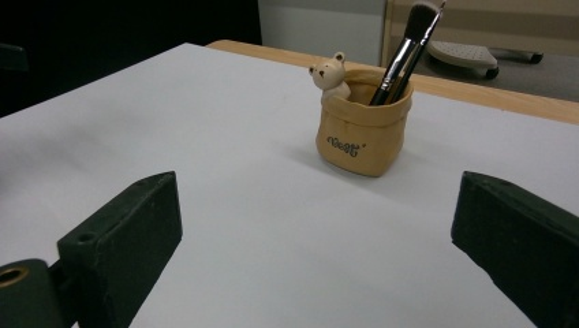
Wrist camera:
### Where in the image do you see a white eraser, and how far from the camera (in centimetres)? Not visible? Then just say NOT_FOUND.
NOT_FOUND

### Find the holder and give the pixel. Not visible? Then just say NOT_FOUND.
<363, 129>

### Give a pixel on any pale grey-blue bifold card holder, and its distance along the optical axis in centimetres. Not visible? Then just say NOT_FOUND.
NOT_FOUND

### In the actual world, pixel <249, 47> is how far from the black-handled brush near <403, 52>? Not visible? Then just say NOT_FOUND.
47.2 centimeters.

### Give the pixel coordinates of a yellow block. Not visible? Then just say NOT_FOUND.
NOT_FOUND

